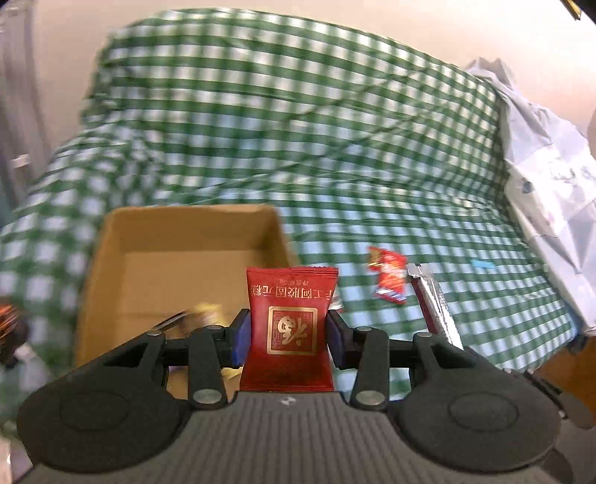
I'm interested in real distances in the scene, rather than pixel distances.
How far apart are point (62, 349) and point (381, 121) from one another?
81.5 cm

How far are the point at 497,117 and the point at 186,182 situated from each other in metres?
1.047

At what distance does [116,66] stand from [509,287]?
3.867 feet

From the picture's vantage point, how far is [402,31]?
60.7 centimetres

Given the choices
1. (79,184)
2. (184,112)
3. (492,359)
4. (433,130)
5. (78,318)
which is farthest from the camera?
(433,130)

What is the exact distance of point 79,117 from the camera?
25.67 inches

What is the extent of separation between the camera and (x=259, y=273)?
0.154m

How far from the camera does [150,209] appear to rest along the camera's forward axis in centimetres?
39.9

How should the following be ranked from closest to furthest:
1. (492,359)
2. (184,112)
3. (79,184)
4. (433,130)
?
1. (79,184)
2. (492,359)
3. (184,112)
4. (433,130)

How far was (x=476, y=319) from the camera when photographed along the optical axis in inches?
20.14

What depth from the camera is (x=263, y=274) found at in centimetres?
15.3

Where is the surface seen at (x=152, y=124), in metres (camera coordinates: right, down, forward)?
(-0.331, -0.298, 0.559)

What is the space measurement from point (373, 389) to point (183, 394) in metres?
0.325

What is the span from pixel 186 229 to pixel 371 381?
0.435 m

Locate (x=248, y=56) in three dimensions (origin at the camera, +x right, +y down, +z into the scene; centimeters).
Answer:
(-9.7, -44.7, 52.4)

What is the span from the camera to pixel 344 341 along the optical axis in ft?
0.336

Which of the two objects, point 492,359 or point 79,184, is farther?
point 492,359

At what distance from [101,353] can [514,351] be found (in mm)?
802

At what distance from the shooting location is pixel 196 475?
3.5 centimetres

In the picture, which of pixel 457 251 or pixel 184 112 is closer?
pixel 184 112

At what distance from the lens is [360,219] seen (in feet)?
2.190

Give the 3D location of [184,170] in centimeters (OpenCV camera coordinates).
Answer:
(-26.9, -19.9, 64.7)

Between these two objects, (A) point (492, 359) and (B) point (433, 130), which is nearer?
(A) point (492, 359)
